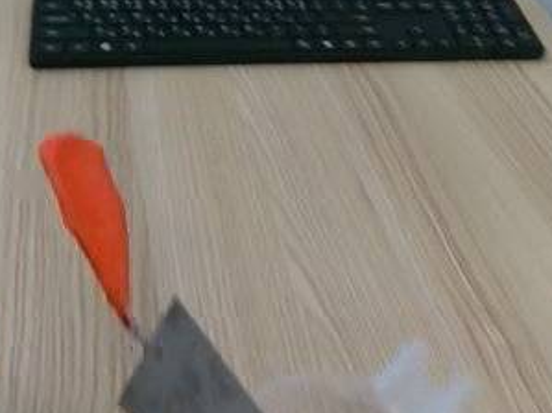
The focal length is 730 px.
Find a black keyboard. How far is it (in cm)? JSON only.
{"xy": [91, 21], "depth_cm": 55.1}
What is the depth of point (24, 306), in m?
0.374
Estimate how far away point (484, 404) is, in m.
0.363
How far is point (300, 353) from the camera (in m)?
0.374
